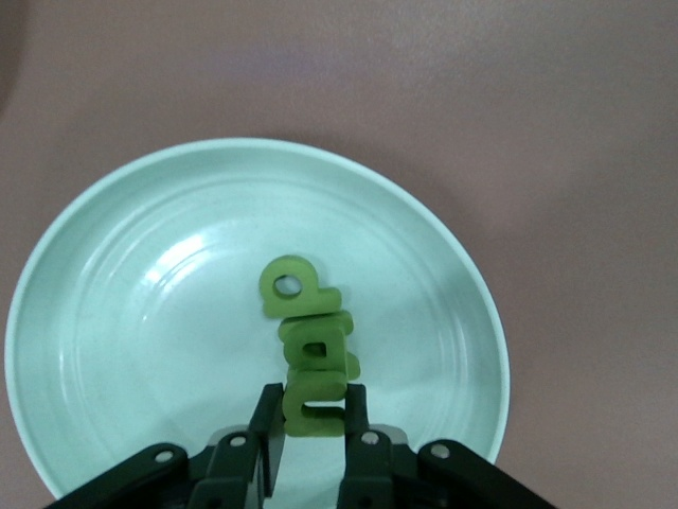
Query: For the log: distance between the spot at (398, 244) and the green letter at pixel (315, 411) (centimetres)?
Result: 7.1 cm
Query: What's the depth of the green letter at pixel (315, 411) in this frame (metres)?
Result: 0.146 m
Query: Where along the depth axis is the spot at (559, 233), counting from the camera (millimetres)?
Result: 170 mm
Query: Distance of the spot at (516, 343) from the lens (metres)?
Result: 0.180 m
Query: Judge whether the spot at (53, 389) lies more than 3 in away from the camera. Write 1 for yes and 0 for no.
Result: 1
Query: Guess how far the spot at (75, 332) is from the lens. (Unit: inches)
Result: 6.7 in
